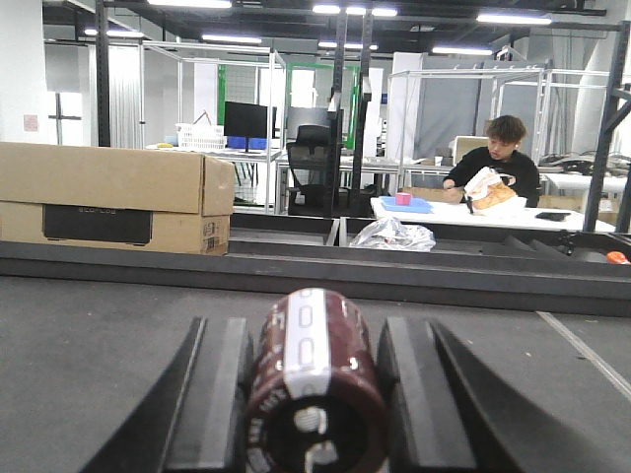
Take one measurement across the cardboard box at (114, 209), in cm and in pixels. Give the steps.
Physical size ≈ 21.1 cm
Endpoints: (112, 247), (118, 149)
Size in pixels = sqrt((118 - 112)^2 + (247 - 149)^2) = 98 px
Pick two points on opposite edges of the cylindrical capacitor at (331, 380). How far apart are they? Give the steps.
Physical size ≈ 2.3 cm
Endpoints: (253, 380), (377, 380)
Size in pixels = 377 - 253 = 124 px
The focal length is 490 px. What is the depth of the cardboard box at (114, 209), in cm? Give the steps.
Distance = focal length * physical size / size in pixels = 490 * 21.1 / 98 = 105.5 cm
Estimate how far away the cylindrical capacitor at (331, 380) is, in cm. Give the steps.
Distance = focal length * physical size / size in pixels = 490 * 2.3 / 124 = 9.1 cm
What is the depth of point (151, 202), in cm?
102.8
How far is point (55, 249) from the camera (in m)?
1.033
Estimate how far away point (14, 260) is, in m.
1.045
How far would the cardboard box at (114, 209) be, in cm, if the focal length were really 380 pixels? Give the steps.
Distance = focal length * physical size / size in pixels = 380 * 21.1 / 98 = 81.8 cm
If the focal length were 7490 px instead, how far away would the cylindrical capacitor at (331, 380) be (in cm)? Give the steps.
Distance = focal length * physical size / size in pixels = 7490 * 2.3 / 124 = 138.9 cm
